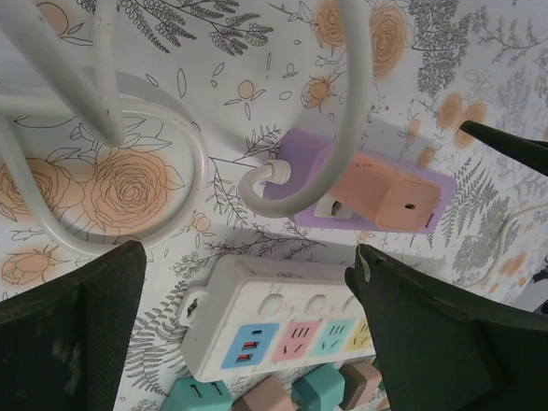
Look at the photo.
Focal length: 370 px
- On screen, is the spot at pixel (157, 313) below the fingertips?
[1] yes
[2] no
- 1
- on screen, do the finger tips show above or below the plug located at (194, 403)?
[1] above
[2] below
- 1
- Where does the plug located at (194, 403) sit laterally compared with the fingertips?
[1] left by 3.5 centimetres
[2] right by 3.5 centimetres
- 1
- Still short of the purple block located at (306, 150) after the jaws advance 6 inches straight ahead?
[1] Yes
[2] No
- 2
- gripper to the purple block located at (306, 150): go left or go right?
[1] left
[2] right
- 2
